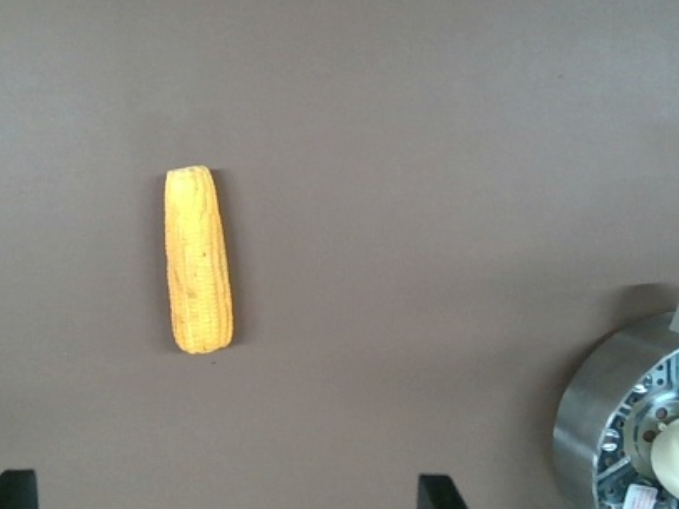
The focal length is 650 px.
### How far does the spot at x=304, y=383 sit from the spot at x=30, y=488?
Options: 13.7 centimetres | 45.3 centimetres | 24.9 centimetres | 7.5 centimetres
45.3 centimetres

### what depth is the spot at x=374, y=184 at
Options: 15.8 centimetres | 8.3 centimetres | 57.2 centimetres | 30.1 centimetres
57.2 centimetres

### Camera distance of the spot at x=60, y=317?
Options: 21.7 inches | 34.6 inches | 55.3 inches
21.7 inches

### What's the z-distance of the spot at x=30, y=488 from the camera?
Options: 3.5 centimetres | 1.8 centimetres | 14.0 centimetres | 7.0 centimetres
14.0 centimetres

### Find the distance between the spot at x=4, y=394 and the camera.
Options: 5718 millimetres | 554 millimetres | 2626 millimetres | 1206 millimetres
554 millimetres

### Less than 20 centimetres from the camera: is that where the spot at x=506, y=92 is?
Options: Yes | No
No

